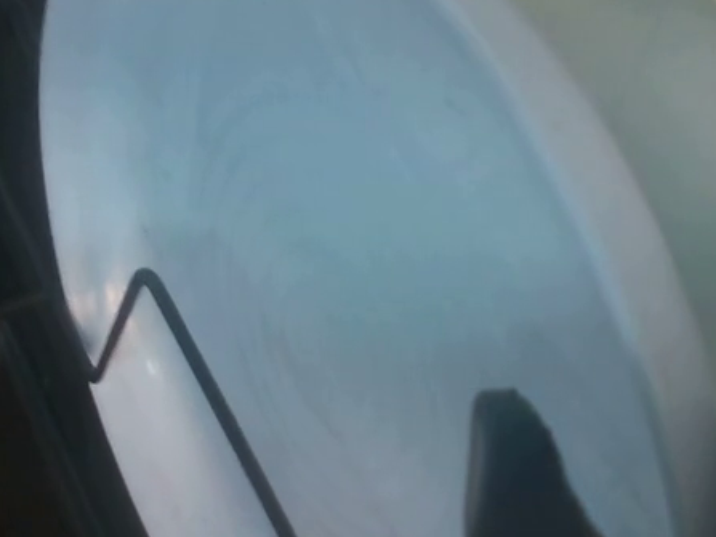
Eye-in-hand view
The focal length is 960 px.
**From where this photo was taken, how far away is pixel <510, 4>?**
around 12.4 cm

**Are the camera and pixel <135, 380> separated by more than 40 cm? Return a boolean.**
false

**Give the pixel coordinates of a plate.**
<284, 231>

